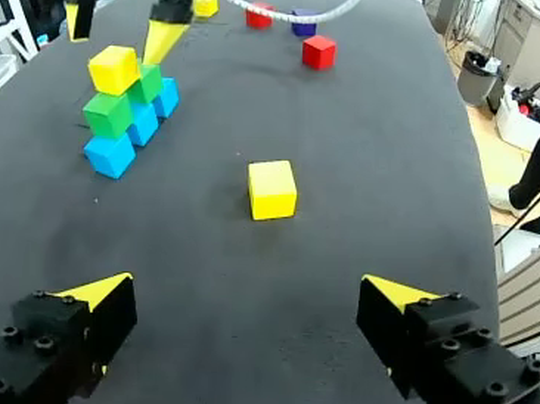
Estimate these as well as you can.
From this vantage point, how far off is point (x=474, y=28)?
About 1.786 m.
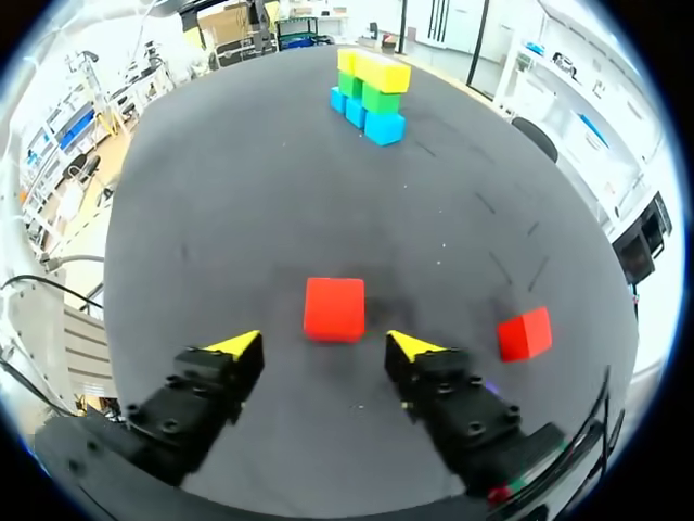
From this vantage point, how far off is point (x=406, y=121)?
About 0.252 m.
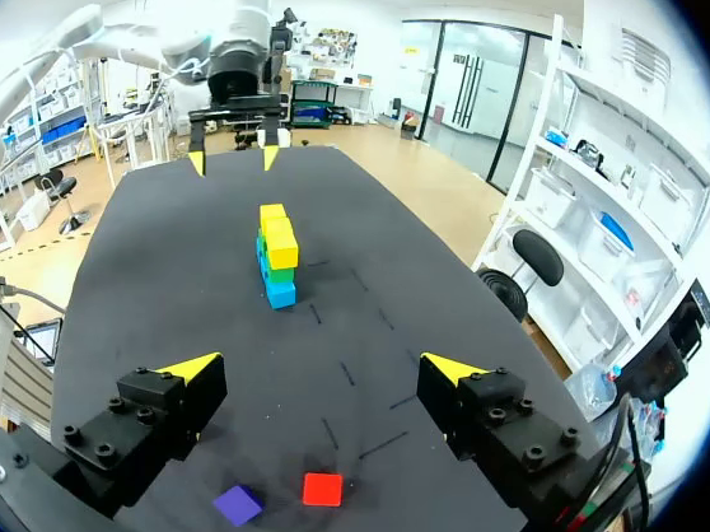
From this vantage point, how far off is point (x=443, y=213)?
About 2.332 m.
